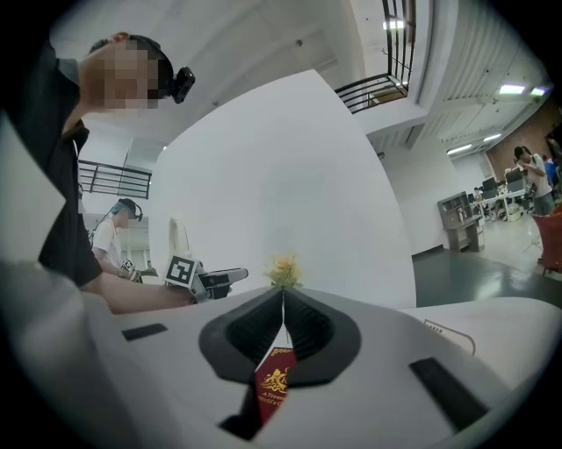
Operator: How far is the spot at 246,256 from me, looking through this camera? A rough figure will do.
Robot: 27 in
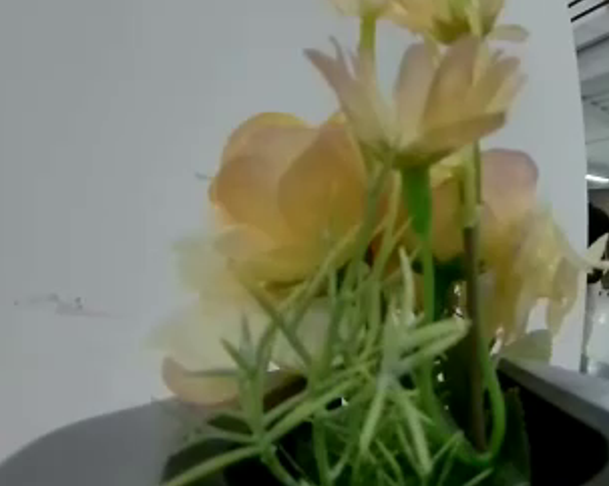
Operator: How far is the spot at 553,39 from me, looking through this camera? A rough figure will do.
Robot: 15 in
